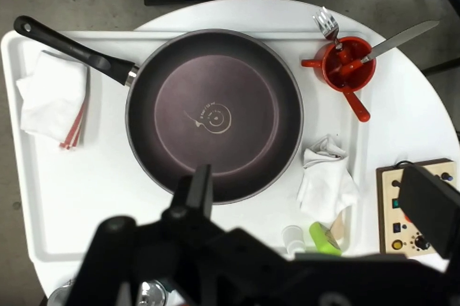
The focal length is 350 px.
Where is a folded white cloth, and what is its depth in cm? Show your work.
Position in the image: (55, 97)
Edges: (45, 136), (63, 59)
Apparent size = √((63 − 45)² + (136 − 59)²) = 79 px
True size ≈ 13.2 cm
Distance = focal length × true size / apparent size = 350 × 13.2 / 79 = 58.5 cm
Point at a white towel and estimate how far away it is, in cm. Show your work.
Position in the image: (326, 187)
Edges: (304, 158), (346, 207)
Apparent size = √((346 − 304)² + (207 − 158)²) = 65 px
True size ≈ 12.8 cm
Distance = focal length × true size / apparent size = 350 × 12.8 / 65 = 68.9 cm
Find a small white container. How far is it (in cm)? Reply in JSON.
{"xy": [293, 238], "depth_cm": 68.0}
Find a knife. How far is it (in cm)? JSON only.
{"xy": [404, 38], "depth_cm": 53.6}
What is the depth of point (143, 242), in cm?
10.6
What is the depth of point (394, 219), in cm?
68.8
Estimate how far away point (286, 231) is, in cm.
69.3
